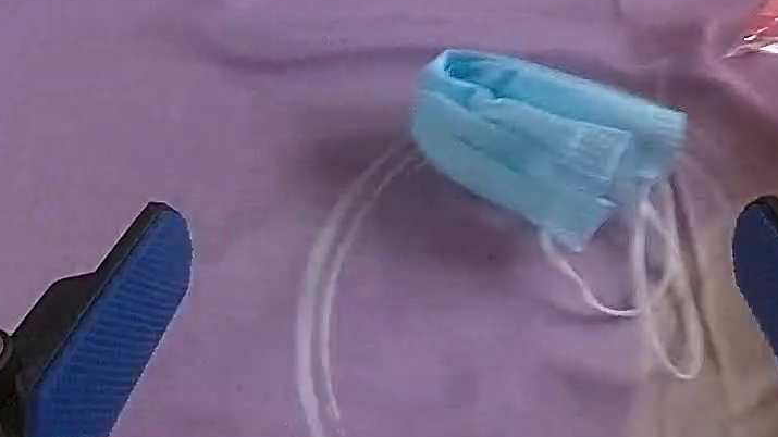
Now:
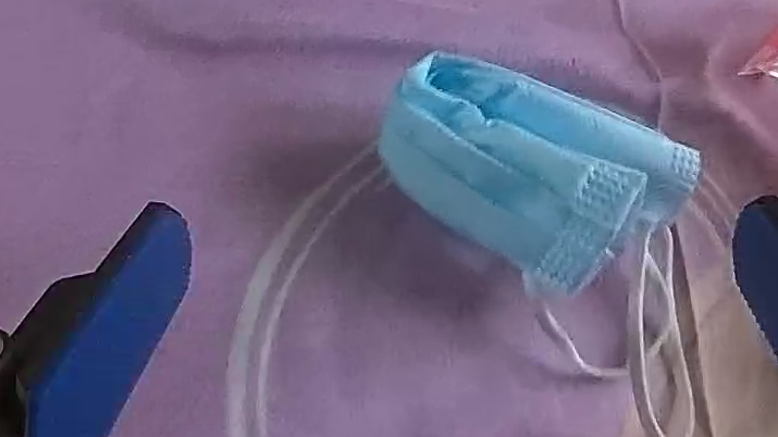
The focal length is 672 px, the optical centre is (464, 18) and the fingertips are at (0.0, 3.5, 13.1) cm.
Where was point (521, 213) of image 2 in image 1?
[530, 175]
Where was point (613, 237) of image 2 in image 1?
[606, 188]
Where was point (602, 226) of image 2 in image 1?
[595, 179]
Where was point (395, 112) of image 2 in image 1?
[421, 100]
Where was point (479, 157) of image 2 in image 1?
[491, 130]
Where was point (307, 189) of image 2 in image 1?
[357, 171]
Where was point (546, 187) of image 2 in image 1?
[545, 149]
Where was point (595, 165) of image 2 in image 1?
[585, 128]
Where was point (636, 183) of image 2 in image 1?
[621, 140]
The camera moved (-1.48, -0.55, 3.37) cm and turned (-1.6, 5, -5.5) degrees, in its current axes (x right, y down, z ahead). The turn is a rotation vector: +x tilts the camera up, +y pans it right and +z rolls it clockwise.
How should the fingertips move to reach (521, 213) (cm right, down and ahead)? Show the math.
Match in image 1: (530, 175)
Lens distortion: small
With the camera's turn undone = (530, 175) rotated by (1.6, -5, 5.5) degrees = (457, 158)
Shift in x = 457 - 521 = -64 px
Pixels from centre = 457 - 464 = -7 px
Depth = (focal length * move right - pixels from centre * move ahead) / shift = (672 * (-1.48) - (-7) * 3.37) / (-64) = (-994.56 - (-23.59)) / (-64) = -970.97 / (-64) = 15.2 cm
Right of the camera ≈ 1.3 cm
Down from the camera ≈ 4.6 cm
From the fingertips = (right, down, depth) - fingertips = (1.3, 4.6, 15.2) - (0.0, 3.5, 13.1) = (1.3, 1.1, 2.1) cm
Is that point where the fingertips would close? no
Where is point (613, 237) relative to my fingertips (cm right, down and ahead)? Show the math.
Match in image 1: (606, 188)
Lens distortion: small
With the camera's turn undone = (606, 188) rotated by (1.6, -5, 5.5) degrees = (529, 176)
Shift in x = 529 - 613 = -84 px
Pixels from centre = 529 - 464 = 65 px
Depth = (focal length * move right - pixels from centre * move ahead) / shift = (672 * (-1.48) - 65 * 3.37) / (-84) = (-994.56 - 219.05) / (-84) = -1213.61 / (-84) = 14.4 cm
Right of the camera ≈ 3.4 cm
Down from the camera ≈ 5.0 cm
From the fingertips = (right, down, depth) - fingertips = (3.4, 5.0, 14.4) - (0.0, 3.5, 13.1) = (3.4, 1.5, 1.3) cm
Is that point where the fingertips would close? maybe
